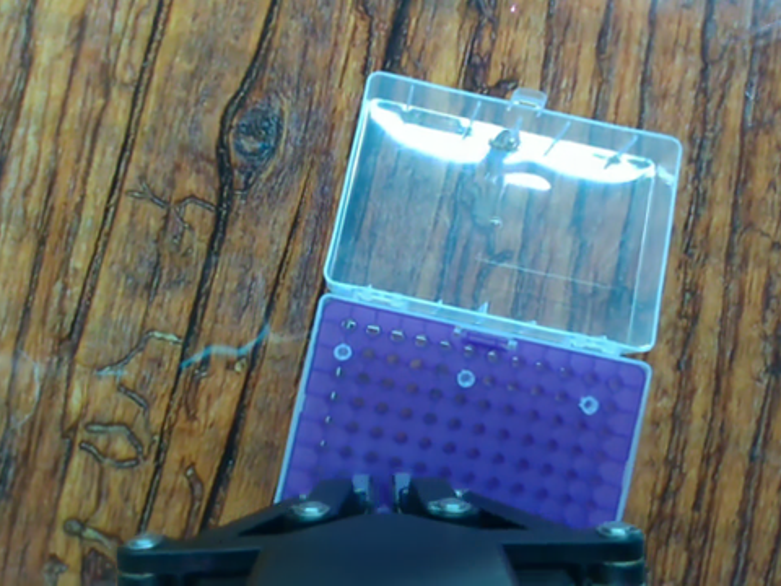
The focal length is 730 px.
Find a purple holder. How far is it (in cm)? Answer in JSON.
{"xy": [435, 399], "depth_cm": 25.9}
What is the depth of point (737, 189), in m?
0.309
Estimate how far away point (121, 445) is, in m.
0.299
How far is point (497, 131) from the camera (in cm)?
30.1
